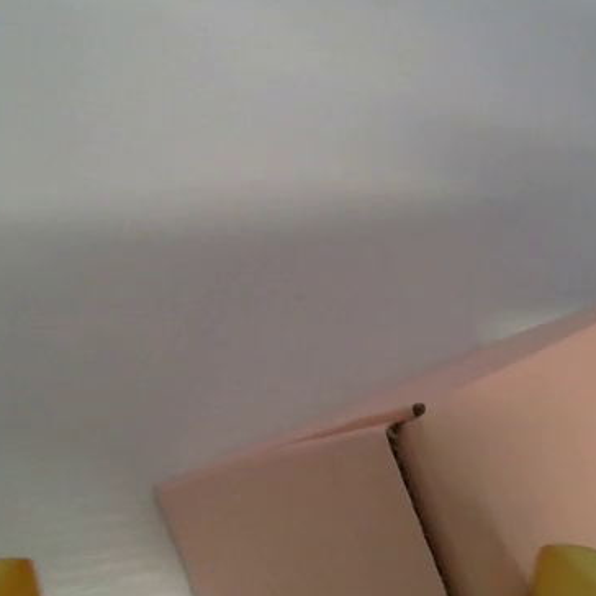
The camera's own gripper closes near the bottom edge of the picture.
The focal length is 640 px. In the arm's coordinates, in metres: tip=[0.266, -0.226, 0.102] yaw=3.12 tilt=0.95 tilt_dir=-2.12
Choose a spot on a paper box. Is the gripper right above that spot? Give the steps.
Paper box: at (382, 531)
Spot straight below the gripper: (82, 578)
Offset right in the picture ≈ 0.020 m
Offset up in the picture ≈ 0.008 m
Picture right, in the arm's axes = (cos(yaw), sin(yaw)) = (cos(3.12), sin(3.12)) = (-1.000, 0.022)
Picture up, in the arm's axes = (-sin(yaw), cos(yaw)) = (-0.022, -1.000)
Move = offset right * picture right + offset up * picture up = 0.020 * (-1.000, 0.022) + 0.008 * (-0.022, -1.000) = (-0.020, -0.008) m
New position = tip + move = (0.266, -0.226) + (-0.020, -0.008) = (0.246, -0.234) m
Distance to move = sqrt((-0.020)^2 + (-0.008)^2) = 0.022 m
Lined up (within 0.02 m)? 0.022 >= 0.02, so no
